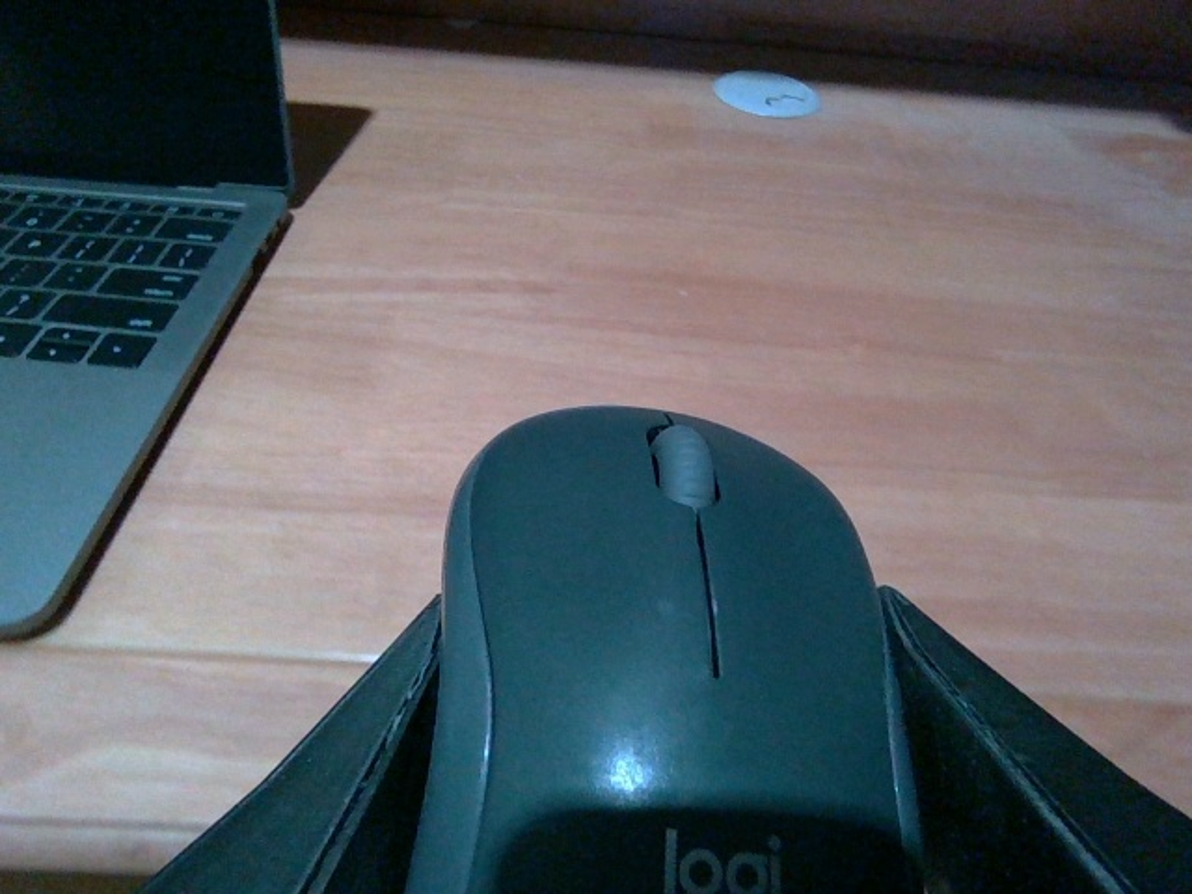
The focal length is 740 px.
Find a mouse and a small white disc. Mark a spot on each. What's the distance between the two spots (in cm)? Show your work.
Mouse: at (656, 719), depth ≈ 7.1 cm
Small white disc: at (764, 92), depth ≈ 47.5 cm
Difference in the image plane ≈ 27.9 cm
Depth difference = 47.5 - 7.1 = 40.4 cm
Total distance = √(difference in the image plane² + depth difference²) = √(27.9² + 40.4²) = 49.1 cm
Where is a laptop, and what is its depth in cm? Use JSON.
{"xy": [110, 280], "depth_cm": 26.7}
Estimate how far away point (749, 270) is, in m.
0.330
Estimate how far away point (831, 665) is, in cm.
8.0
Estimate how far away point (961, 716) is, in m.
0.074
